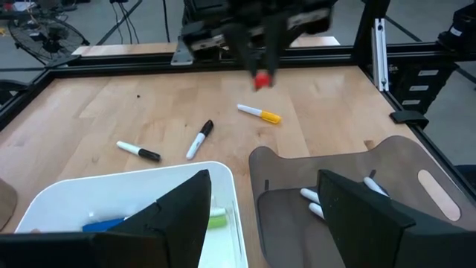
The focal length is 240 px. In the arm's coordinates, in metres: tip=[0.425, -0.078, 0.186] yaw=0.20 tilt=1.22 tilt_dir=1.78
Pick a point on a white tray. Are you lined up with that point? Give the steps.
White tray: at (68, 196)
Going straight down, the gripper lands: below the picture
Gap right in the picture ≈ -0.192 m
Gap up in the picture ≈ 0.078 m
Picture right, in the arm's axes = (cos(yaw), sin(yaw)) = (cos(0.20), sin(0.20)) = (0.980, 0.199)
Picture up, in the arm's axes = (-sin(yaw), cos(yaw)) = (-0.199, 0.980)
Move = gap right × picture right + gap up × picture up = -0.192 × (0.980, 0.199) + 0.078 × (-0.199, 0.980) = (-0.204, 0.038) m
New position = tip + move = (0.425, -0.078) + (-0.204, 0.038) = (0.221, -0.040) m
Distance to move = √((-0.204)² + 0.038²) = 0.208 m
Lined up (within 0.02 m)? 0.208 ≥ 0.02, so no
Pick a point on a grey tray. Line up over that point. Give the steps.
Grey tray: at (387, 159)
Going straight down, the gripper lands: below the picture
Gap right in the picture ≈ 0.169 m
Gap up in the picture ≈ 0.135 m
Picture right, in the arm's axes = (cos(yaw), sin(yaw)) = (cos(0.20), sin(0.20)) = (0.980, 0.199)
Picture up, in the arm's axes = (-sin(yaw), cos(yaw)) = (-0.199, 0.980)
Move = gap right × picture right + gap up × picture up = 0.169 × (0.980, 0.199) + 0.135 × (-0.199, 0.980) = (0.139, 0.166) m
New position = tip + move = (0.425, -0.078) + (0.139, 0.166) = (0.564, 0.088) m
Distance to move = √(0.139² + 0.166²) = 0.217 m
Lined up before moving (within 0.02 m)? 0.217 ≥ 0.02, so no
